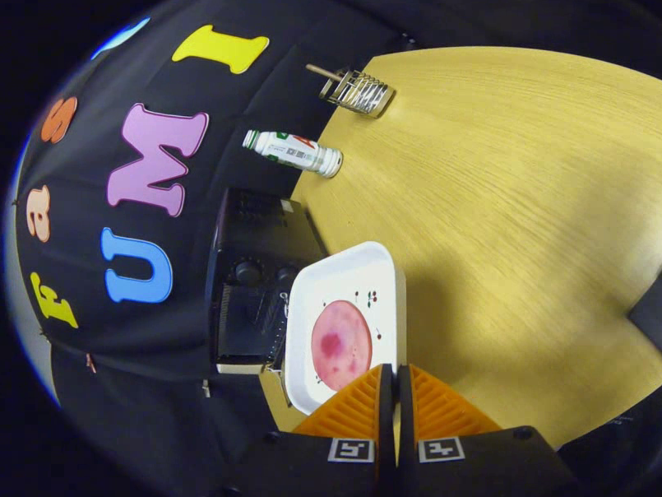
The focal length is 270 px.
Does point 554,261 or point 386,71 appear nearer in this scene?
point 554,261

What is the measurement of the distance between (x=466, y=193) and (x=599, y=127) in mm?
163

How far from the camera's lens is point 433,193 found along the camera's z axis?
28.7 centimetres

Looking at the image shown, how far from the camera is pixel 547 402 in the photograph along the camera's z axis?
129mm

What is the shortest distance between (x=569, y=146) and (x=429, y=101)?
0.760 feet

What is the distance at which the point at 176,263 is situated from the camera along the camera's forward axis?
2.805 feet

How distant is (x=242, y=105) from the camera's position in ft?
2.171

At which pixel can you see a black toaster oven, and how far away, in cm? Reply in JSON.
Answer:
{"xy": [252, 280], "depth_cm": 38.2}

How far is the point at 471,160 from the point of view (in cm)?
24.6

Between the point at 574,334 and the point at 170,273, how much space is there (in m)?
1.070

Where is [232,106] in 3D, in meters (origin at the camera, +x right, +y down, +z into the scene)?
(-0.324, -0.468, 0.654)

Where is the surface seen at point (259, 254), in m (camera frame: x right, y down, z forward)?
(-0.102, 0.009, 0.374)

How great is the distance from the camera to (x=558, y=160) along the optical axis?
16.0cm

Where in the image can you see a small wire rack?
(357, 91)

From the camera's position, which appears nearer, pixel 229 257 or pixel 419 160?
pixel 419 160

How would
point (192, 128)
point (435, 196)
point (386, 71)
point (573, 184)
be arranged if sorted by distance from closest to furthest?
point (573, 184) < point (435, 196) < point (386, 71) < point (192, 128)

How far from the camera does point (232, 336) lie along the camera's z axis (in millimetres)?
470

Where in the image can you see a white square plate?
[376, 263]

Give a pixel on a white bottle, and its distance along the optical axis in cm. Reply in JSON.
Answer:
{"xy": [293, 152], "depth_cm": 45.9}

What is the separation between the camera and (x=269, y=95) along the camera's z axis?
2.189ft

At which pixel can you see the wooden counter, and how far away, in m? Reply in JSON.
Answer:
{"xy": [525, 197], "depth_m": 0.189}

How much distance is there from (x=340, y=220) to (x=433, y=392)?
382 mm
